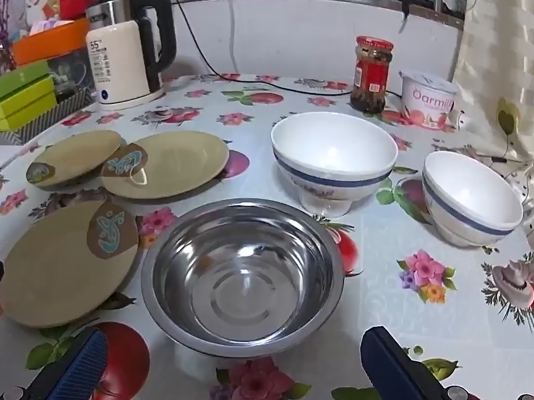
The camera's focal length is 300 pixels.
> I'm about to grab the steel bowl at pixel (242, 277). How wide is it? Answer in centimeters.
roughly 12.7cm
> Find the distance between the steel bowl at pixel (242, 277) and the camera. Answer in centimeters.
roughly 22.8cm
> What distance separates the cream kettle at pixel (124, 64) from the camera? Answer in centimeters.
roughly 47.7cm
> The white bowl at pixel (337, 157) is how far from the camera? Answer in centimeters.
roughly 28.0cm
